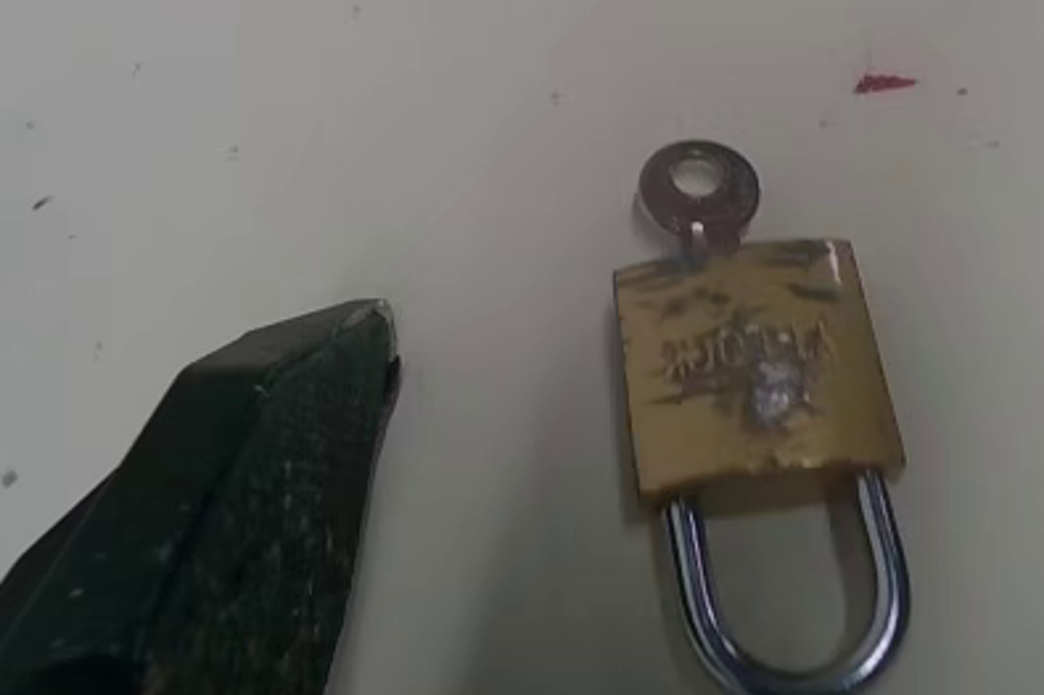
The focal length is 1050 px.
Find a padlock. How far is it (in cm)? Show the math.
Pixel: (757, 387)
Endpoints: (636, 457), (890, 393)
Apparent size = √((890 − 636)² + (457 − 393)²) = 262 px
Actual size ≈ 2.4 cm
Depth = focal length × actual size ÷ apparent size = 1050 × 2.4 ÷ 262 = 9.6 cm
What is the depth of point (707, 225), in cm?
11.1
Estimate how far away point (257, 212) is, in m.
0.117
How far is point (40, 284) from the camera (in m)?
0.114
